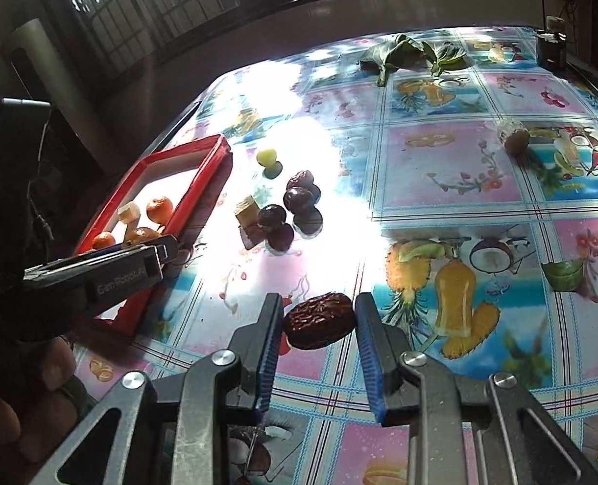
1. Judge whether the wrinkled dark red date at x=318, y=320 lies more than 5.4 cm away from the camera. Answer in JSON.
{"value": true}
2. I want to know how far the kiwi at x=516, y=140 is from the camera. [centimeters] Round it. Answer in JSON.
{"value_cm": 21}
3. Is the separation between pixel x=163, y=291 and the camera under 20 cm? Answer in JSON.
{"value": false}
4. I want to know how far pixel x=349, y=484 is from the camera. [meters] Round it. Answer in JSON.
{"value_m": 0.12}
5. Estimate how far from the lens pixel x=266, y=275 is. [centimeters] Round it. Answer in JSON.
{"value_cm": 25}
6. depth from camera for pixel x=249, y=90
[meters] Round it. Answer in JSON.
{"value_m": 0.58}
